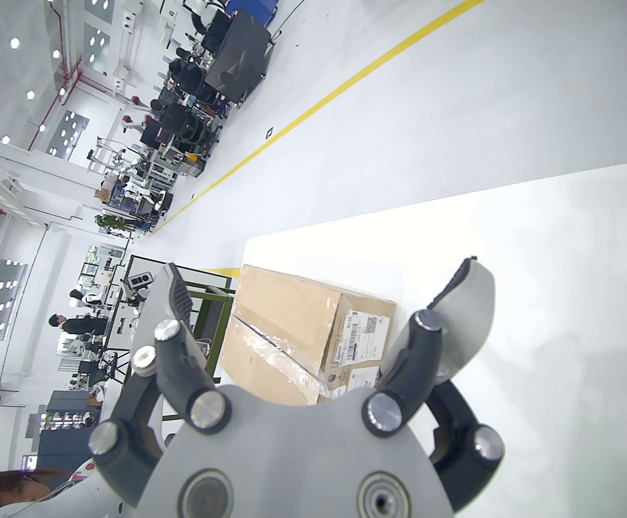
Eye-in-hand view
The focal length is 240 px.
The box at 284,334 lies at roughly 39 centimeters from the camera.
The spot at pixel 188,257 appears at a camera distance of 375 centimeters.
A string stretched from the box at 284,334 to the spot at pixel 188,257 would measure 383 centimeters.
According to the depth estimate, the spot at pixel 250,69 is 319 centimeters from the camera.
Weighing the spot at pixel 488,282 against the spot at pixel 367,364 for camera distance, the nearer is the spot at pixel 488,282.
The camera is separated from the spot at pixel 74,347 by 437 centimeters.
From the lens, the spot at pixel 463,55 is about 111 centimeters away.
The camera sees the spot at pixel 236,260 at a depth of 240 centimeters.
